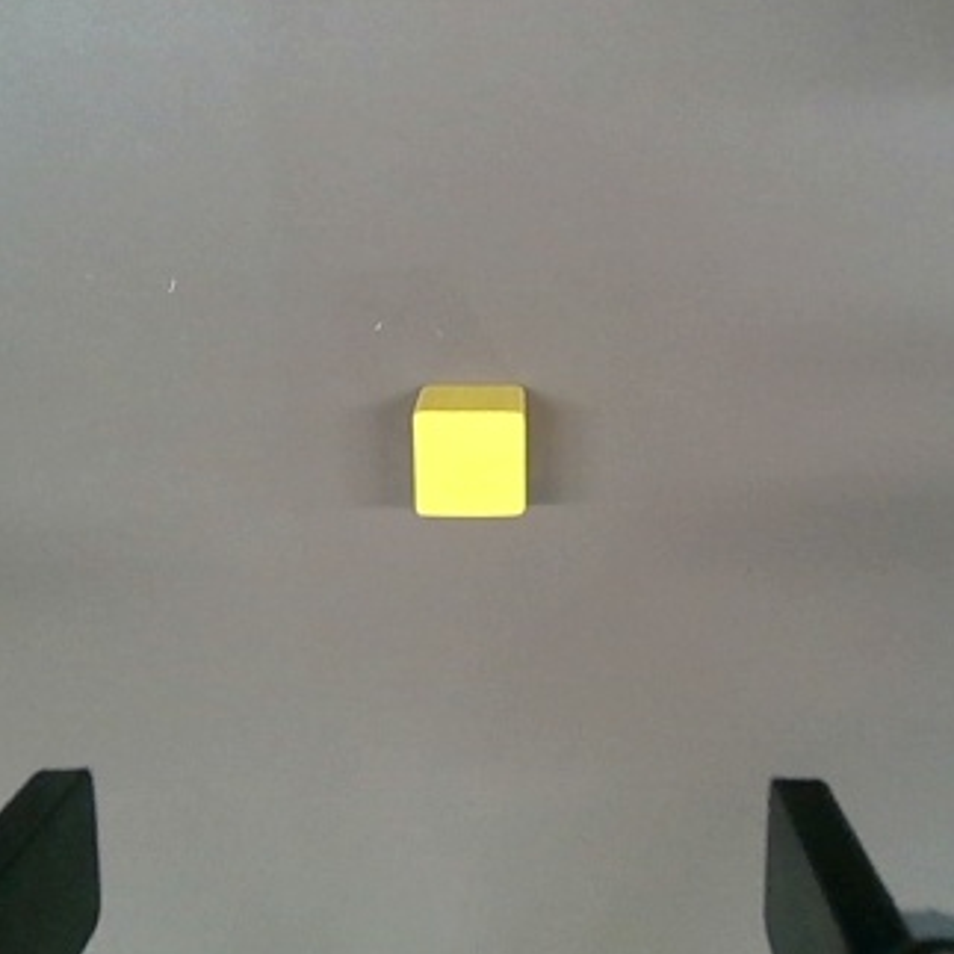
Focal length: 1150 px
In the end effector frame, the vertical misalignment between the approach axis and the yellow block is 0.3 inches up.
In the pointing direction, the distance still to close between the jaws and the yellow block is 13.3 inches.
